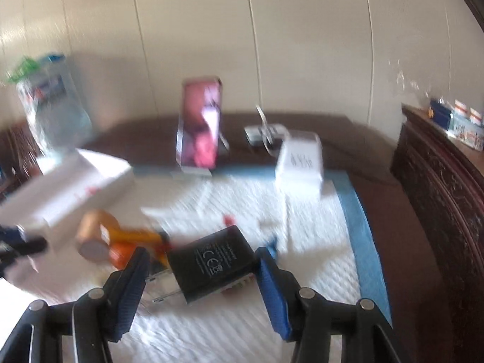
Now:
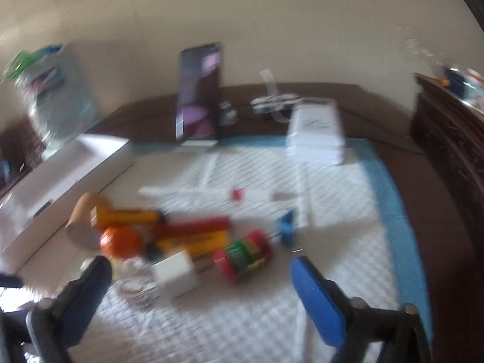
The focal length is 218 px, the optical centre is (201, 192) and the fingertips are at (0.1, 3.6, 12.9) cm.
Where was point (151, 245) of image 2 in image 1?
[156, 262]
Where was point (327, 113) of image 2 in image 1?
[311, 148]
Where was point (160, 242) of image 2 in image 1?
[164, 260]
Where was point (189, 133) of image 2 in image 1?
[187, 161]
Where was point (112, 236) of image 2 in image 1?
[120, 252]
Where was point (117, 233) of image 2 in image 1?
[124, 250]
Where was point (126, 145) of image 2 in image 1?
[129, 167]
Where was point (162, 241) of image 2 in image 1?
[165, 259]
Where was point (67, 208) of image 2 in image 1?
[71, 222]
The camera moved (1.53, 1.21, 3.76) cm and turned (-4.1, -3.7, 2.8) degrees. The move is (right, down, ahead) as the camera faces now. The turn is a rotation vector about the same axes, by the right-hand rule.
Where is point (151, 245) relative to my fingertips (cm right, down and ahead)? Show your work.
Match in image 1: (156, 262)
Lens distortion: small
Corrected for the turn = (156, 262) rotated by (4.1, 3.7, -2.8) degrees = (174, 246)
Parallax in x = 174 − 151 = 23 px
Pixels from centre = 174 − 201 = -27 px
Depth = (focal length × move right − pixels from centre × move ahead) / parallax = (218 × 1.53 − (-27) × 3.76) / 23 = (333.54 − (-101.52)) / 23 = 435.06 / 23 = 18.9 cm
Right of the camera ≈ -4.6 cm
Down from the camera ≈ 4.8 cm
From the fingertips = (right, down, depth) − fingertips = (-4.6, 4.8, 18.9) − (0.1, 3.6, 12.9) = (-4.7, 1.2, 6.0) cm
Between the fingers? no
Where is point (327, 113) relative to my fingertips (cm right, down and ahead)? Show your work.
Match in image 1: (311, 148)
Lens distortion: too large to triangulate
Depth ≈ 25.9 cm
Right of the camera ≈ 18.0 cm
Down from the camera ≈ -11.4 cm
From the fingertips = (right, down, depth) − fingertips = (18.0, -11.4, 25.9) − (0.1, 3.6, 12.9) = (17.9, -15.0, 13.0) cm
Between the fingers? no
